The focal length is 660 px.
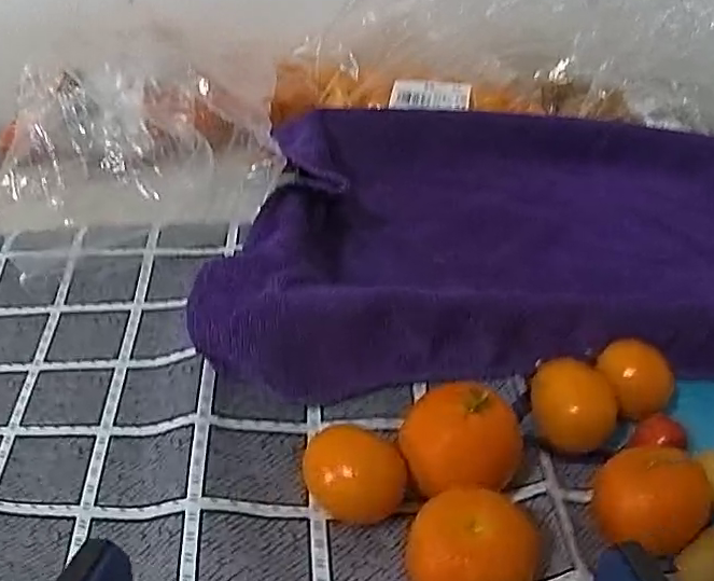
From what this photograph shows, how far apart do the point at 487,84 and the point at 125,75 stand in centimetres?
25.2

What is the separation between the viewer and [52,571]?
0.19 meters

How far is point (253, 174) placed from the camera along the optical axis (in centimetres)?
35.5

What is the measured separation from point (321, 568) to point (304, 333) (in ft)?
0.28

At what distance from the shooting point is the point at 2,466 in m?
0.22

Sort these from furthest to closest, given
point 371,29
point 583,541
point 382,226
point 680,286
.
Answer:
point 371,29 > point 382,226 > point 680,286 > point 583,541

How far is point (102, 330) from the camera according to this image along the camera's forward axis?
0.946ft

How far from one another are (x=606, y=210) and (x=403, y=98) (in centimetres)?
16.7

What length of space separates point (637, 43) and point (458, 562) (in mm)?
451

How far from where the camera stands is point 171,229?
0.34m

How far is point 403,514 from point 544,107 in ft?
1.18

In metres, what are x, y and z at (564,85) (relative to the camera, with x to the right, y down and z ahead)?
(0.157, -0.160, 0.475)

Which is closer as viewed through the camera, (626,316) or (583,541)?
(583,541)

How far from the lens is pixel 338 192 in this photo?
31.8 cm

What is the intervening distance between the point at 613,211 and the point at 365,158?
153 mm

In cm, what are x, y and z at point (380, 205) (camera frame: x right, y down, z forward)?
(1.3, -4.8, 37.1)

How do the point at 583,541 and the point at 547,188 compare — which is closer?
the point at 583,541

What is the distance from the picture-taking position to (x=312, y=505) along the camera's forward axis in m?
0.21

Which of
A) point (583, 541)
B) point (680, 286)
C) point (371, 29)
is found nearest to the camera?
point (583, 541)

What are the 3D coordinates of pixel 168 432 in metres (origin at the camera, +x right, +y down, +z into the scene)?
(-0.071, 0.052, 0.237)

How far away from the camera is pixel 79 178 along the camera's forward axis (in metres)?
0.36

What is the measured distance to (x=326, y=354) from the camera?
243 millimetres

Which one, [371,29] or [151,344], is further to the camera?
[371,29]
